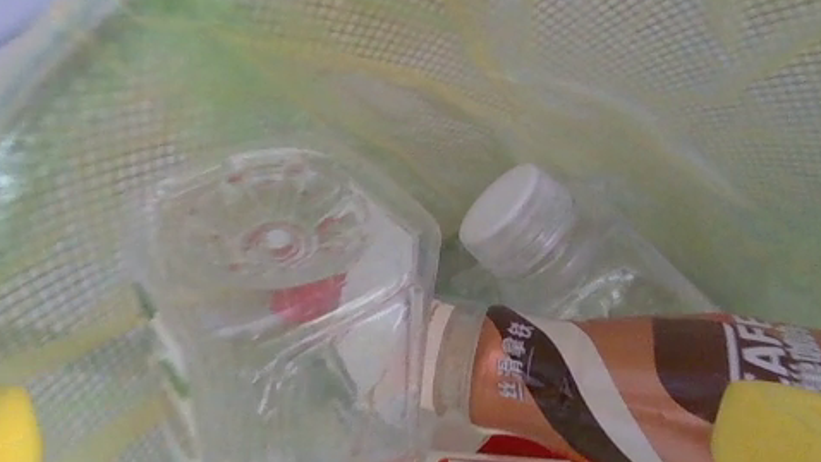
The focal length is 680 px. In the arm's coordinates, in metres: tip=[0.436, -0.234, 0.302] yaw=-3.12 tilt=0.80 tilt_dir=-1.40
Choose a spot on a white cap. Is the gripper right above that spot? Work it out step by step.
White cap: pixel (519, 218)
Spot straight below the gripper: (432, 409)
Offset right in the image ≈ 0.030 m
Offset up in the image ≈ 0.061 m
Image right, in the arm's axes = (cos(yaw), sin(yaw)) = (cos(-3.12), sin(-3.12)) = (-1.000, -0.022)
Image up, in the arm's axes = (-sin(yaw), cos(yaw)) = (0.022, -1.000)
Move = offset right × image right + offset up × image up = 0.030 × (-1.000, -0.022) + 0.061 × (0.022, -1.000) = (-0.029, -0.062) m
New position = tip + move = (0.436, -0.234) + (-0.029, -0.062) = (0.407, -0.296) m
Length of the move = √((-0.029)² + (-0.062)²) = 0.068 m
Lined up (within 0.02 m)? 0.068 ≥ 0.02, so no
